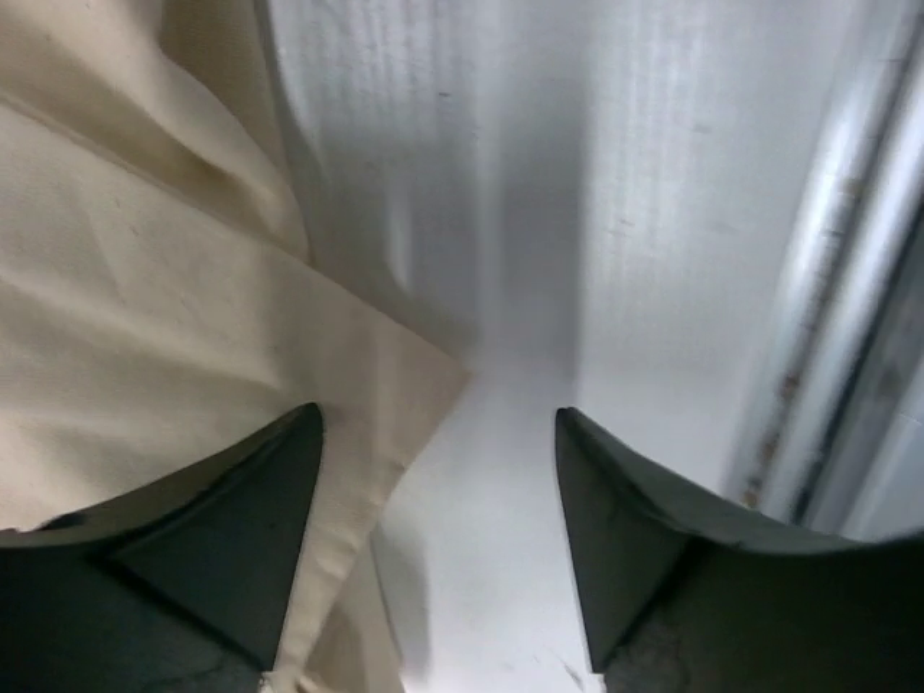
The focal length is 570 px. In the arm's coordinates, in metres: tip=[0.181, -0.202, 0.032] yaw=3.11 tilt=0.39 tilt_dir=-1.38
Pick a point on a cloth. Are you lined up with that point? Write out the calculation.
Cloth: at (171, 318)
Going straight down, the gripper lands at: (441, 412)
Offset right in the picture ≈ -0.058 m
Offset up in the picture ≈ 0.032 m
Picture right, in the arm's axes = (cos(yaw), sin(yaw)) = (cos(3.11), sin(3.11)) = (-1.000, 0.032)
Picture up, in the arm's axes = (-sin(yaw), cos(yaw)) = (-0.032, -1.000)
Move = offset right * picture right + offset up * picture up = -0.058 * (-1.000, 0.032) + 0.032 * (-0.032, -1.000) = (0.057, -0.034) m
Target = tip + move = (0.181, -0.202) + (0.057, -0.034) = (0.238, -0.236) m
Length of the move = sqrt(0.057^2 + (-0.034)^2) = 0.066 m
Lined up (within 0.02 m)? 0.066 >= 0.02, so no
